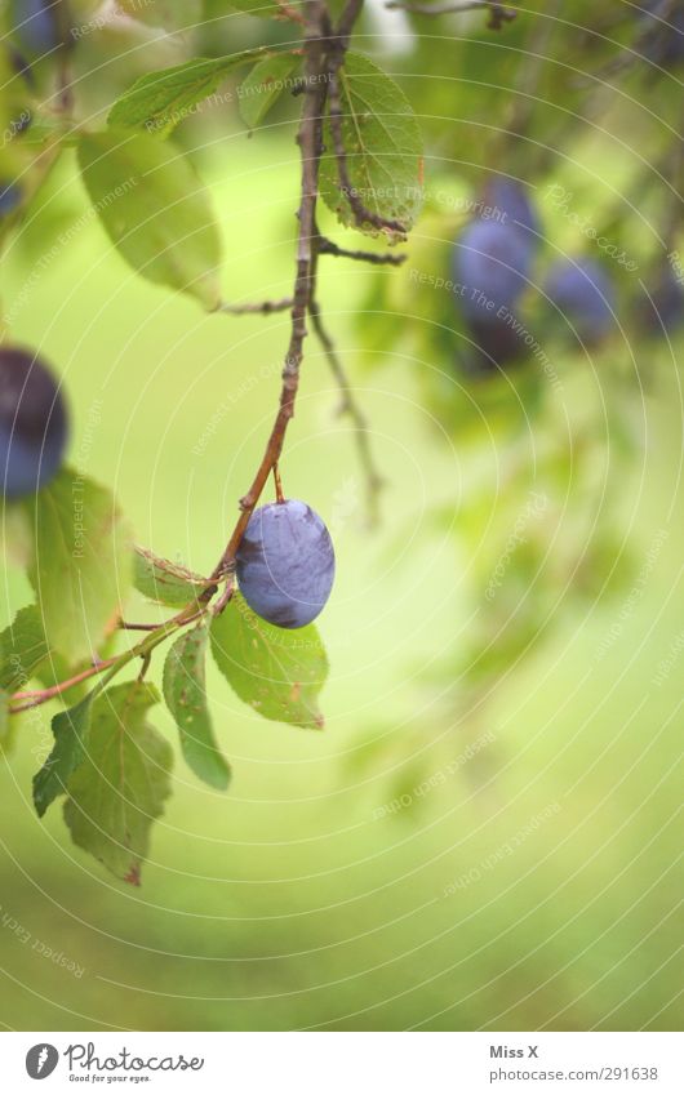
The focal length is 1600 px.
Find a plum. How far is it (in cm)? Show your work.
Pixel: (285, 564)
Edges: (284, 502), (288, 627)
Size in pixels = √((288 − 284)² + (627 − 502)²) = 125 px
Real size ≈ 3.4 cm
Distance = focal length × real size ÷ size in pixels = 1600 × 3.4 ÷ 125 = 43.5 cm
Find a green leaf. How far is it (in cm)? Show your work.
Pixel: (119, 782)
Edges: (109, 869), (134, 681)
Size in pixels = √((134 − 109)² + (869 − 681)²) = 190 px
Real size ≈ 5.4 cm
Distance = focal length × real size ÷ size in pixels = 1600 × 5.4 ÷ 190 = 45.5 cm
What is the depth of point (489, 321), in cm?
62.8
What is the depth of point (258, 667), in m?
0.448
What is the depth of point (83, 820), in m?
0.457
